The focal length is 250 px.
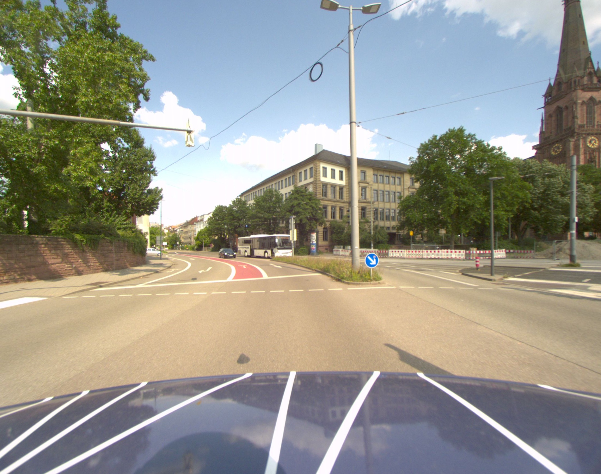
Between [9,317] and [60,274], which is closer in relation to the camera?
[9,317]

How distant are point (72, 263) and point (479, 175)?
50.5m

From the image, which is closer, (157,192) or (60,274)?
(60,274)

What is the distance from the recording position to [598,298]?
319 inches

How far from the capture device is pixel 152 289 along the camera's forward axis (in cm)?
1161

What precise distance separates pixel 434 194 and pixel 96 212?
47.5 m

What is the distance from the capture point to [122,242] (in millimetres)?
19230

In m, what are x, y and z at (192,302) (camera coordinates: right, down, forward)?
(-3.56, 2.16, 7.97)

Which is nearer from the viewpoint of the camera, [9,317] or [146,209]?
[9,317]

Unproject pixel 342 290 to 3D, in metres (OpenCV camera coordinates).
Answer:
(1.61, 2.13, 9.69)

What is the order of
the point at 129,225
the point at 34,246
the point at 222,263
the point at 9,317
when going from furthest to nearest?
1. the point at 129,225
2. the point at 222,263
3. the point at 34,246
4. the point at 9,317

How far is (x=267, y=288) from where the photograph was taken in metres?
10.3

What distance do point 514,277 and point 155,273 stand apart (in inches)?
890

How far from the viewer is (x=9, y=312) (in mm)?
7306

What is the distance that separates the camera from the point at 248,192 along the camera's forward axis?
80.1 metres

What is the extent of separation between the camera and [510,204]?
37377 mm

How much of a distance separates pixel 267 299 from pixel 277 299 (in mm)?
330

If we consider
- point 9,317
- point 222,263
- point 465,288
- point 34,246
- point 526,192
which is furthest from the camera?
point 526,192

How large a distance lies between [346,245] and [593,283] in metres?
38.1

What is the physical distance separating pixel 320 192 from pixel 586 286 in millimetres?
43243

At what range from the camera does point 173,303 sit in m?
7.81

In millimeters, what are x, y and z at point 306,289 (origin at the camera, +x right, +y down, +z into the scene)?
(222, 2195, 10236)

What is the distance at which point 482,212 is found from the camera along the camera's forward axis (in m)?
38.0
